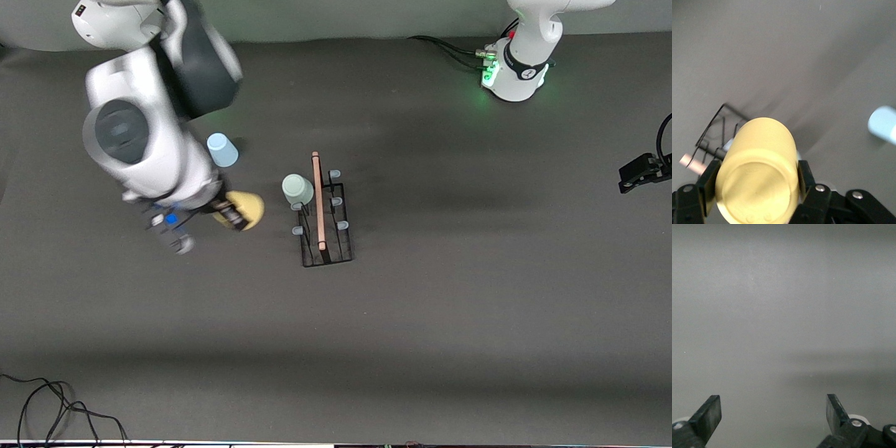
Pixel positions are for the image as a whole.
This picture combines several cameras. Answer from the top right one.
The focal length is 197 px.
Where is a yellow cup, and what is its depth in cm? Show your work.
Location: (756, 171)
Edge pixels: (718, 170), (797, 170)
Span in the image = 797 - 718 = 79 px
Physical span ≈ 5.4 cm
Distance = focal length * physical span / span in the image = 197 * 5.4 / 79 = 13.5 cm
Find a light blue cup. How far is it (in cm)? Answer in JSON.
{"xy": [892, 125], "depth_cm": 45.5}
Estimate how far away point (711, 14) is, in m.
0.43
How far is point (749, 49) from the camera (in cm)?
45.5
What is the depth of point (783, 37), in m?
0.45
